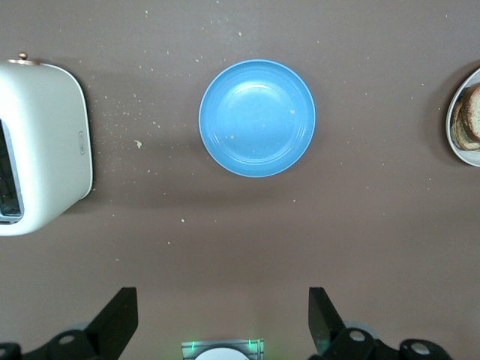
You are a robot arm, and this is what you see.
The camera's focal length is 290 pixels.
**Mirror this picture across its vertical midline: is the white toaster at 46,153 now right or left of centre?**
right

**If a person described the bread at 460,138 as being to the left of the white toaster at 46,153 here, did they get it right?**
no

